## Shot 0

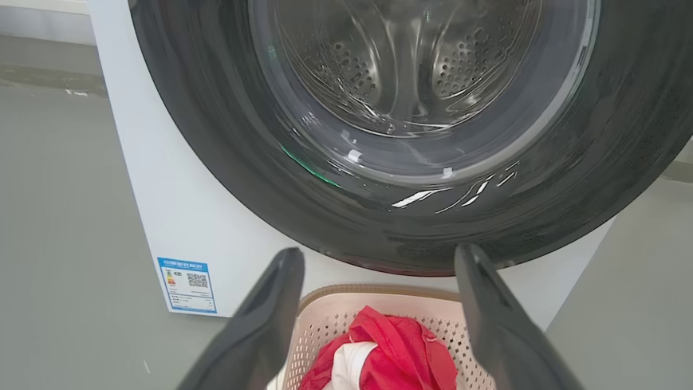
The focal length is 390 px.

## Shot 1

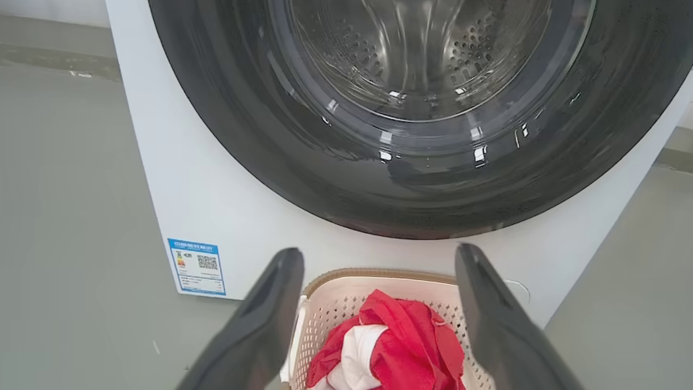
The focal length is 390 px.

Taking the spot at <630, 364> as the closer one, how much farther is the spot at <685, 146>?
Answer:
~626 millimetres
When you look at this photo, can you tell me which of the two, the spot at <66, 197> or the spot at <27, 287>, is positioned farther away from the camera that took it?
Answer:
the spot at <66, 197>
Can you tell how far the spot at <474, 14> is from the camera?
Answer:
~399 millimetres
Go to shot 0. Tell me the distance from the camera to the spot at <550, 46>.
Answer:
~380 millimetres
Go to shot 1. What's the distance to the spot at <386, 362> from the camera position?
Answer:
~466 millimetres
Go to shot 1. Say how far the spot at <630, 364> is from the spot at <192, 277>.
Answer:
~774 millimetres
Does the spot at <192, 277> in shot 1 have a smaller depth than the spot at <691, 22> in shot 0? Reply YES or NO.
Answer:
NO
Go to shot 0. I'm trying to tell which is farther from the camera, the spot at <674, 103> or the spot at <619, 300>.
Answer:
the spot at <619, 300>
